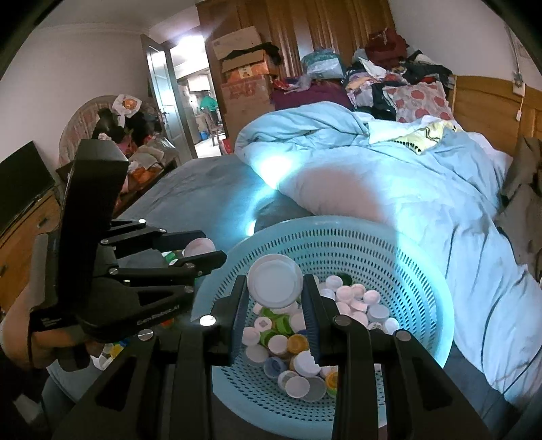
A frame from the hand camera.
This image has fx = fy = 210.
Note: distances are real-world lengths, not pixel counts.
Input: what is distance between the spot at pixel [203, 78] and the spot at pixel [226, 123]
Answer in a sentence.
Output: It's about 3.971m.
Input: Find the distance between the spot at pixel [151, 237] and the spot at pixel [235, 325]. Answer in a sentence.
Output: My estimate is 0.139m.
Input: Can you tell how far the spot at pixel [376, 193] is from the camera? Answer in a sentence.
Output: The camera is 0.449m from the spot at pixel [376, 193].
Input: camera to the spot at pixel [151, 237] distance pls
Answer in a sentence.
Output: That's 0.172m.
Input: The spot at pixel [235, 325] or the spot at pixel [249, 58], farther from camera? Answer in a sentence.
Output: The spot at pixel [249, 58] sits farther back.
